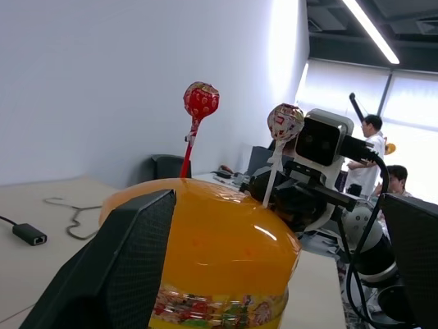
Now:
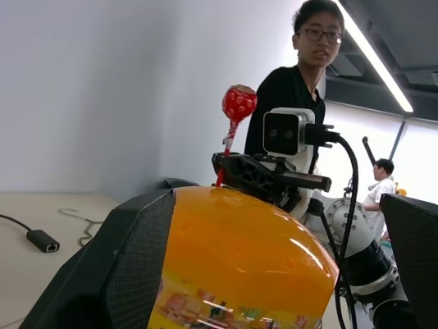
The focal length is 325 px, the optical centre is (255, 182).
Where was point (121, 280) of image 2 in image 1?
on the gripper
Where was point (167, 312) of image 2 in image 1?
hidden
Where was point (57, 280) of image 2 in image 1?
on the gripper
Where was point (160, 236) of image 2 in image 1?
on the gripper
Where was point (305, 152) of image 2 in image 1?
moved
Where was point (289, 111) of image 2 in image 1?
moved
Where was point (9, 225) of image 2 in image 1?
out of view
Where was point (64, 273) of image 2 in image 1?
on the gripper
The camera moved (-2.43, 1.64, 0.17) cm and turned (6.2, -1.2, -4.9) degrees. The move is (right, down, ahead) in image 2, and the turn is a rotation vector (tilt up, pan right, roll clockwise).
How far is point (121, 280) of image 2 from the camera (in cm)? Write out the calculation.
In image 1: it moves with the camera, so can't triangulate
Depth by eye ≈ 6.3 cm
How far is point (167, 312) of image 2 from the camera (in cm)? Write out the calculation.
In image 1: hidden, so can't triangulate
Depth by eye ≈ 15.0 cm
